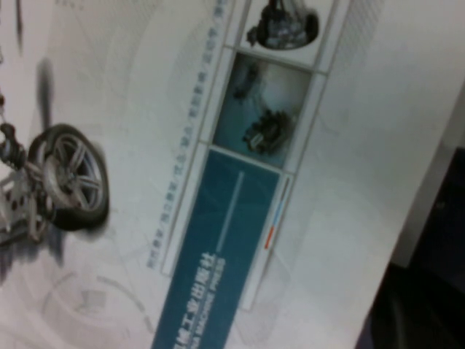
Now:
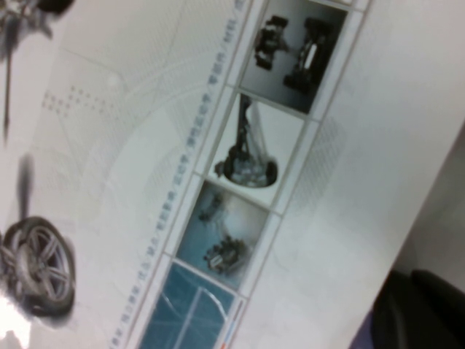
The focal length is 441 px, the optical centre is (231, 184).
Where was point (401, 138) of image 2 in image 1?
out of view
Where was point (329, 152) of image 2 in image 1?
out of view
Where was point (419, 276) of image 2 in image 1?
on the gripper
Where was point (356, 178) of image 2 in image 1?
out of view
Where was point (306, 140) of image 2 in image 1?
out of view
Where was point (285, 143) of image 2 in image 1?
out of view
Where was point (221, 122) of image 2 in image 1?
out of view
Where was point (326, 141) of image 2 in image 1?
out of view
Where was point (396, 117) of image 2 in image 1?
out of view
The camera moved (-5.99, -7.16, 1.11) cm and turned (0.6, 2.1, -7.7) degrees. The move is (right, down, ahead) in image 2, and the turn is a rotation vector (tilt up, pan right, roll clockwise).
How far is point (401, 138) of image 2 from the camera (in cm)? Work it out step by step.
Same point in image 1: out of view, so can't triangulate
Depth ~ 15.2 cm
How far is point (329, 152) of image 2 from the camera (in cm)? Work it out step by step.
Same point in image 1: out of view, so can't triangulate
Depth ~ 16.1 cm
